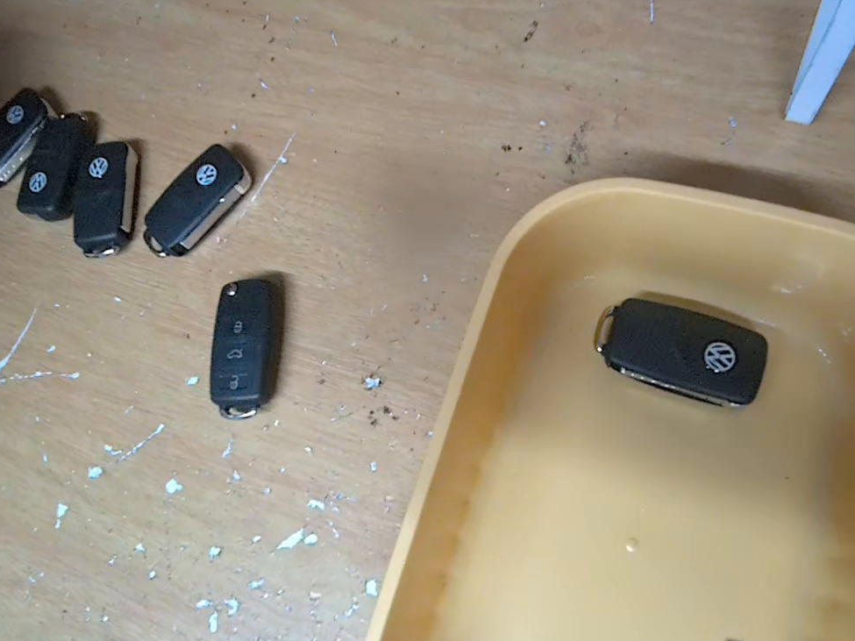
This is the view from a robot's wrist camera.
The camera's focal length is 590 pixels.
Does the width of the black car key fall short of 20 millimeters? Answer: no
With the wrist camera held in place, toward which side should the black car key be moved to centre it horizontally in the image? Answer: left
